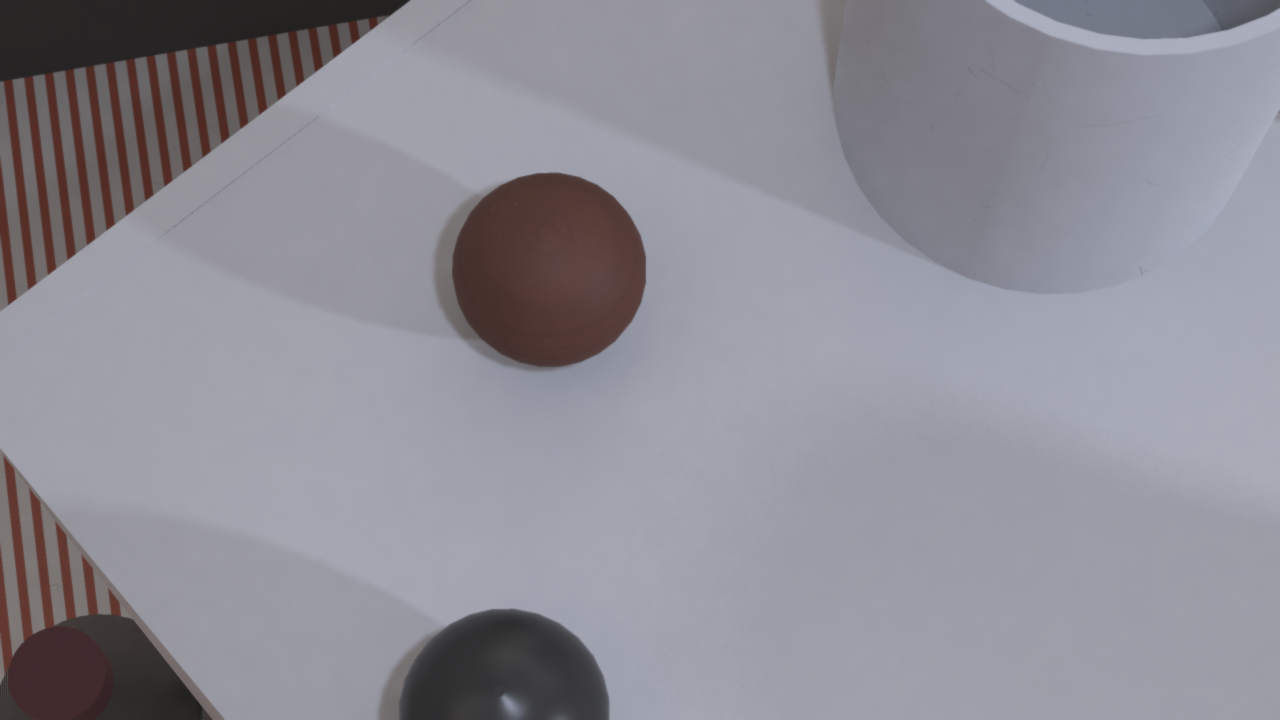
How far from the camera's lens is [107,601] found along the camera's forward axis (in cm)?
94.9

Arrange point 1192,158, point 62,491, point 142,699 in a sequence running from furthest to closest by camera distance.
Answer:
point 142,699
point 62,491
point 1192,158

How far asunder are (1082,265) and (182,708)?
1.324 ft

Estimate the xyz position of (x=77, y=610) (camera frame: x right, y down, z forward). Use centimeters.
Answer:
(-21.7, 9.7, 94.8)

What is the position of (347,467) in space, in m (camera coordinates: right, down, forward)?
(-0.061, 0.022, 0.509)

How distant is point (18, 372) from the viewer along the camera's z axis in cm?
51.6

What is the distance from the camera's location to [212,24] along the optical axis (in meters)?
1.015

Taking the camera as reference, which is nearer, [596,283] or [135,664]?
[596,283]

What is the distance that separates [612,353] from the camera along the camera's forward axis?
1.699 feet

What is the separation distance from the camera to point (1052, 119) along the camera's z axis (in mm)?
447

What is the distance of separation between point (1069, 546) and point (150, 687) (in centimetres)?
38.4

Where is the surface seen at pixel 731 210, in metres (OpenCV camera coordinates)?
(0.020, -0.032, 0.529)

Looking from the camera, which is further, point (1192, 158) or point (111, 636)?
point (111, 636)

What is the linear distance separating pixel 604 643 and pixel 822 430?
6.4cm

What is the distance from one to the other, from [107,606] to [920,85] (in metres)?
0.567

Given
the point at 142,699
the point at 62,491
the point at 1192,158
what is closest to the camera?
the point at 1192,158

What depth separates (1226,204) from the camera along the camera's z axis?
1.738 feet

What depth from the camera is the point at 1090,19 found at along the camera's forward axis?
0.541 metres

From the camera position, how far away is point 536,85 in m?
0.539

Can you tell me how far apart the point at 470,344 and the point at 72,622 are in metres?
0.342

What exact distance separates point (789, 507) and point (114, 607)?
50.5 cm

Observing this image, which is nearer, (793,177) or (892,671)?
(892,671)

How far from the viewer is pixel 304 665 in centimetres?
49.5
